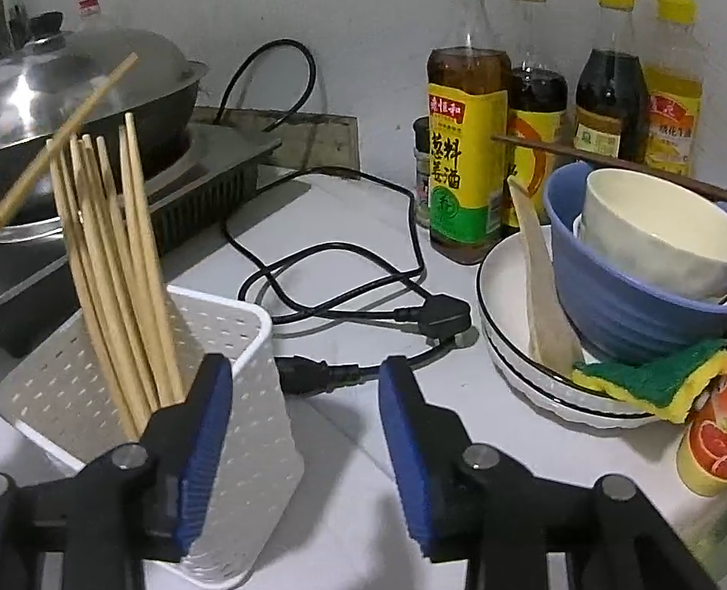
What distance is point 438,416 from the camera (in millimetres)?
100

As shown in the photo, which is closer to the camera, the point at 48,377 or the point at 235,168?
the point at 48,377

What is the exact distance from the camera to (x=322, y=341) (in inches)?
13.97

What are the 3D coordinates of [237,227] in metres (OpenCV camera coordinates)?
(-0.136, -0.072, 0.496)

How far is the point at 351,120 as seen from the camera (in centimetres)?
54.4

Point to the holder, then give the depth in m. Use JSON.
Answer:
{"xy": [259, 458], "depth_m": 0.199}

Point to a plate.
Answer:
(504, 335)

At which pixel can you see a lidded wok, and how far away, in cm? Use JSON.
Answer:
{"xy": [64, 89], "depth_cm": 31.0}

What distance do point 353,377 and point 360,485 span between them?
0.079 metres

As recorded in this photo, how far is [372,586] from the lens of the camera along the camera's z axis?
0.682 ft

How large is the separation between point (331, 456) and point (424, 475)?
0.665ft

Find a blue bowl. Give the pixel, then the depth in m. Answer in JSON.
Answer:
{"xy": [627, 312], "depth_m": 0.221}

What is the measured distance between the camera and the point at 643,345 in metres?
0.229

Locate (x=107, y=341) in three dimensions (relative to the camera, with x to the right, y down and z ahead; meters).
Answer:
(-0.121, 0.025, 0.202)

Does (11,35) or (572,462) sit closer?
(572,462)

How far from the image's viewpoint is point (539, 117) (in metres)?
0.359

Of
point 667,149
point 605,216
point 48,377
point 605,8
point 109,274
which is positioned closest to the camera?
point 48,377

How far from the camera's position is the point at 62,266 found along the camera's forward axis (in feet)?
1.039

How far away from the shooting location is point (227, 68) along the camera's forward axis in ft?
1.929

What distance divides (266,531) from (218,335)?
10.6 cm

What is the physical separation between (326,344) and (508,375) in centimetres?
13.6
